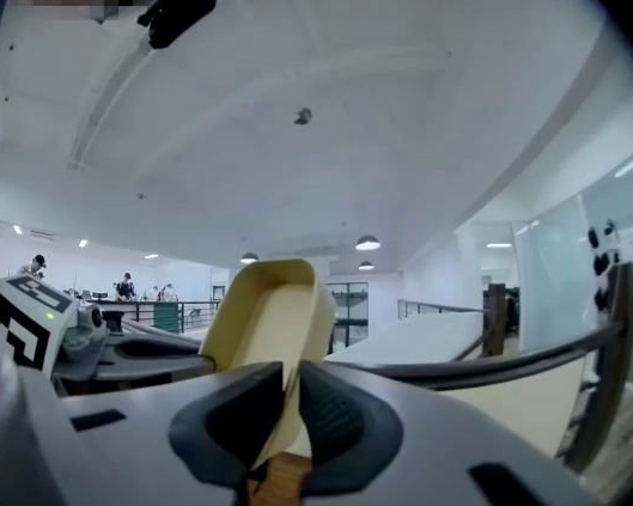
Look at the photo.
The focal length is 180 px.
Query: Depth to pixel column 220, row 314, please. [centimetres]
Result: 16.6 cm
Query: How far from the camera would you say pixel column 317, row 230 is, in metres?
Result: 5.432 m
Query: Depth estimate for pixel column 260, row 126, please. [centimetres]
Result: 222.5 cm
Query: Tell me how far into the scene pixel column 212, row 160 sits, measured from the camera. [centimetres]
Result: 266.4 cm
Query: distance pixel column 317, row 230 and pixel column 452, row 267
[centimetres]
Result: 361.7 cm
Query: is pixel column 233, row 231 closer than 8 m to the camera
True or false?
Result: True
